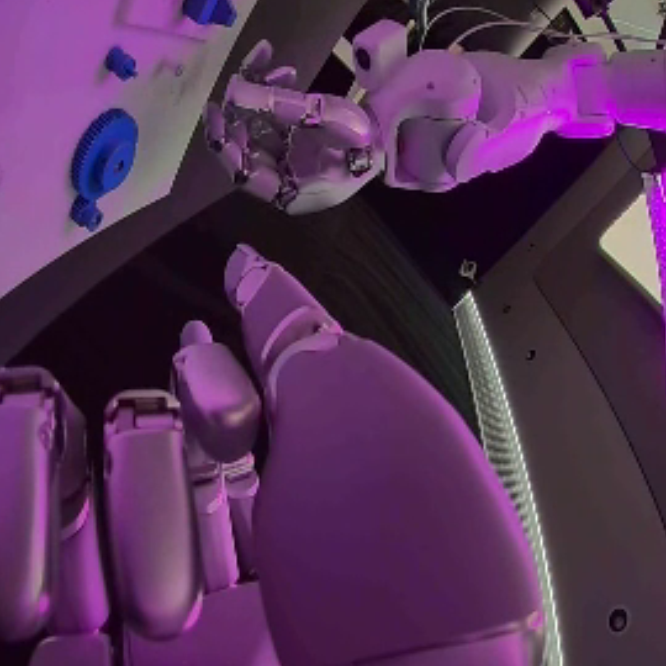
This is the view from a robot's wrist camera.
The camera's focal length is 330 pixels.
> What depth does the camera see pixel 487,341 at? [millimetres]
2403 millimetres
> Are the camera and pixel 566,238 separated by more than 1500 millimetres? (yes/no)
yes
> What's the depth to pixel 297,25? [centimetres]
38.3 centimetres
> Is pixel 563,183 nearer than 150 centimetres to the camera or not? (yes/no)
no
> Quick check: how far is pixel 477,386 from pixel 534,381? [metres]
0.461 metres
